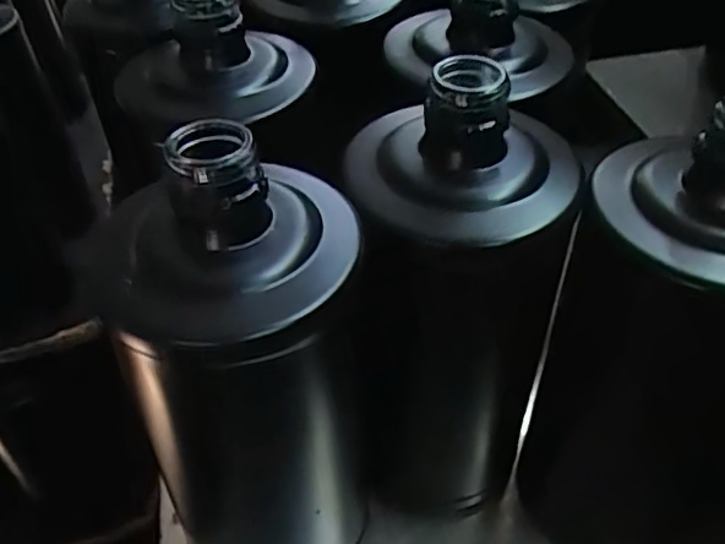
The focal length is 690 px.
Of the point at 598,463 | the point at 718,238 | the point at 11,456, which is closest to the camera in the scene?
the point at 718,238

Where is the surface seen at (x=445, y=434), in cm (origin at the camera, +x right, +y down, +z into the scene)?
(3.7, 7.2, 30.4)

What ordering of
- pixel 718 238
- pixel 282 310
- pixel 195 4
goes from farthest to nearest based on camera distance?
pixel 195 4, pixel 718 238, pixel 282 310

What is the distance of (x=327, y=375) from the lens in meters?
0.270

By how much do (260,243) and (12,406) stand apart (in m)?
0.402

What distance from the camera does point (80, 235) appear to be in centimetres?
47.5

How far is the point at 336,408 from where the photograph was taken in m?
0.284

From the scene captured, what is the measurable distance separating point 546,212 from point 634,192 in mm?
30

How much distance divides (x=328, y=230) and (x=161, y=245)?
49mm

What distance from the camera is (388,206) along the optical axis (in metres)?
0.222

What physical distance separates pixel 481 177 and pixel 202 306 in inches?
3.85

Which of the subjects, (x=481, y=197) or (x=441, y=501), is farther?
(x=441, y=501)

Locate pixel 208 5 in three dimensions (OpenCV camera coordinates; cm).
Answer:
(-5.7, -9.9, 25.7)

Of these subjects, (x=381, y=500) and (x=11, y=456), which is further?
(x=11, y=456)

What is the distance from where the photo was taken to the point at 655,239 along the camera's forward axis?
0.683 feet

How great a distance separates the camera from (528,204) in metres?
0.216

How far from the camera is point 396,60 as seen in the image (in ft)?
0.943

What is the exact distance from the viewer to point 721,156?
20.4cm

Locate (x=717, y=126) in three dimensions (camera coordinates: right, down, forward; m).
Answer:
(0.103, -0.042, 0.201)

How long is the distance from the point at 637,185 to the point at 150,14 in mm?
227

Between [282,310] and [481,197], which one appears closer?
[282,310]

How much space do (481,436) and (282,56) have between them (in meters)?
0.185

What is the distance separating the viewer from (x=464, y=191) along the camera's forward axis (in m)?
0.220
